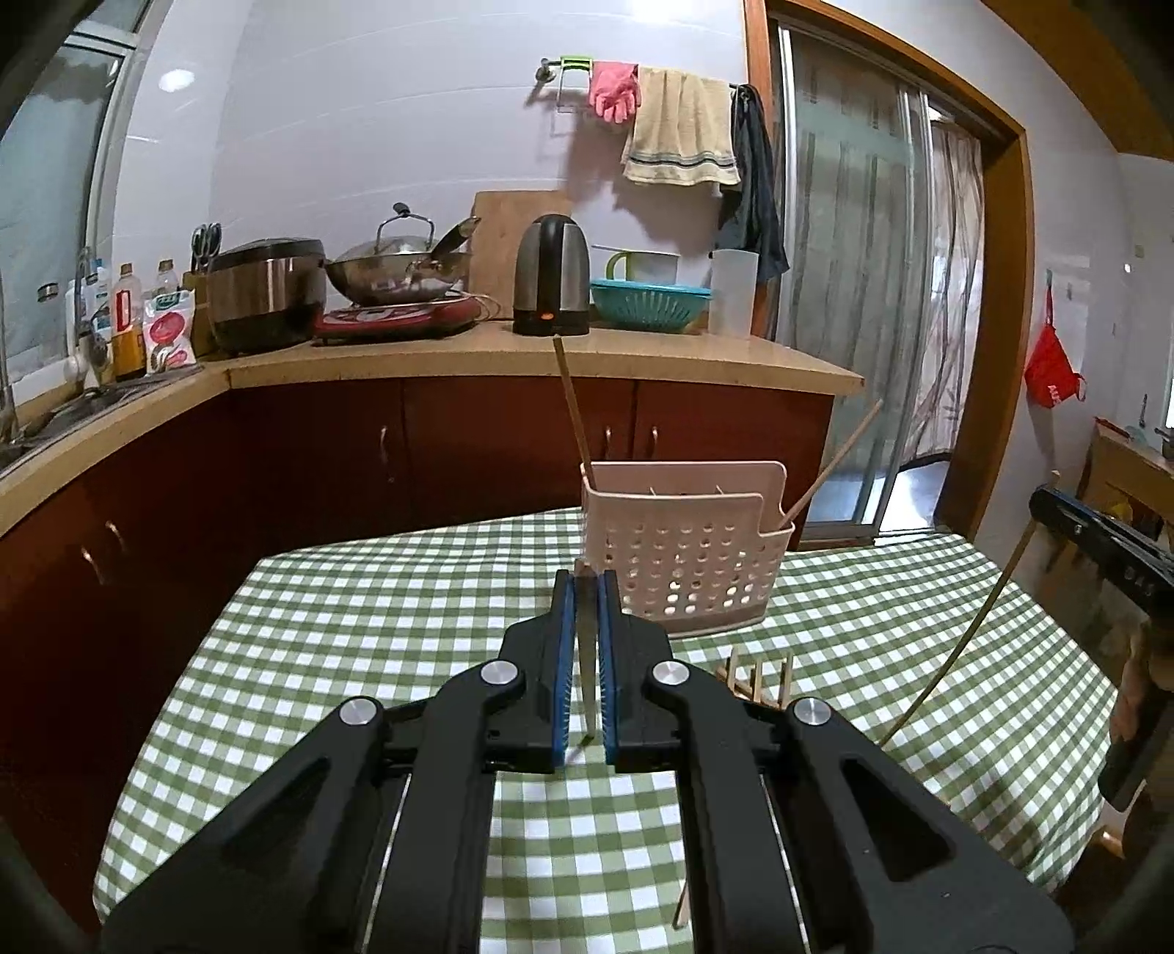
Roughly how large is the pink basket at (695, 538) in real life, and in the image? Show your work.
Physical size: about 15.6 cm
Edge pixels: (688, 461), (688, 635)
Size in the image = 635 - 461 = 174 px
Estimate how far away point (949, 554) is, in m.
0.504
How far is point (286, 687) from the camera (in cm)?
28.3
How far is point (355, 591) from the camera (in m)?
0.413
